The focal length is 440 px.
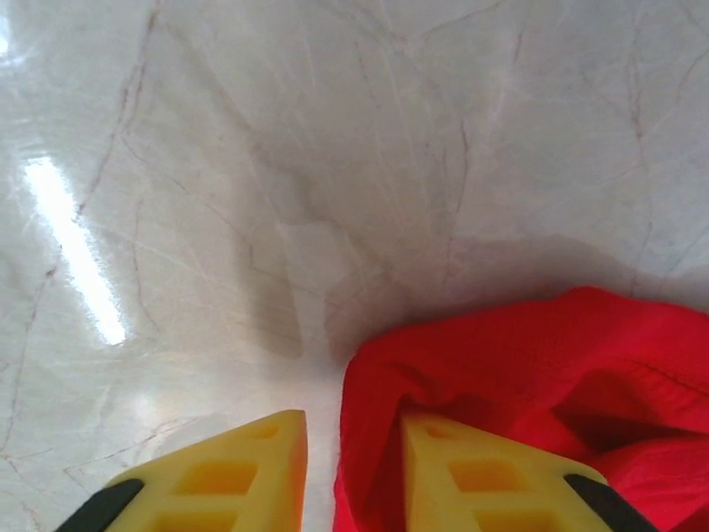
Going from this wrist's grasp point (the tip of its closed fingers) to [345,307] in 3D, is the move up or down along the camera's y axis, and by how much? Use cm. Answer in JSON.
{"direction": "up", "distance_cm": 2.7}

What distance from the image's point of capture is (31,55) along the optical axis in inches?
2.13

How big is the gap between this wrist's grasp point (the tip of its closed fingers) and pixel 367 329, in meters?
0.022

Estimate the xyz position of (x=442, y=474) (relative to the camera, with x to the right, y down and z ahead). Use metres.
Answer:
(0.014, 0.031, 0.064)

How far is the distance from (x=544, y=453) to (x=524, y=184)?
45 mm

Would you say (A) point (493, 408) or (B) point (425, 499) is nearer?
(B) point (425, 499)

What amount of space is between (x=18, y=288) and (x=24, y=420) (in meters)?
0.041

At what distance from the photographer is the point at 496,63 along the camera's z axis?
62 mm

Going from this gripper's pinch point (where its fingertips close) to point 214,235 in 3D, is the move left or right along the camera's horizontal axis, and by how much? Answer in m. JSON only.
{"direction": "left", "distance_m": 0.024}

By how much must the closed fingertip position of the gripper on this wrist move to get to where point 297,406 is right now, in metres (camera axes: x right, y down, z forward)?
(-0.013, -0.001, 0.014)

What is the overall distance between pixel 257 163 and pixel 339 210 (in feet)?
0.051

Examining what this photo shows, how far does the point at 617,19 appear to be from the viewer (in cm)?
6.0

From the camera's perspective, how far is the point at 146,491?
0.060m

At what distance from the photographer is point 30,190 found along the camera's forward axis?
65 millimetres

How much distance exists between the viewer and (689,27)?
6.3 centimetres

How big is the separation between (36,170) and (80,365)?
1.72 inches

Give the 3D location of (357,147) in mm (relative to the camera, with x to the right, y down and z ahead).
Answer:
(1, -19, 68)

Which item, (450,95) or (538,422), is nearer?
(450,95)

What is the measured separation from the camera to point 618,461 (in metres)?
0.099

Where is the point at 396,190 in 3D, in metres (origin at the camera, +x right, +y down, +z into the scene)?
(0.008, -0.013, 0.073)

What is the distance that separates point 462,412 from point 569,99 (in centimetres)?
6.1

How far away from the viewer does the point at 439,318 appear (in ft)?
0.307

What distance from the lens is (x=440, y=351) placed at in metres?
0.085

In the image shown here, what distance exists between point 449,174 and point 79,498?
0.131 meters
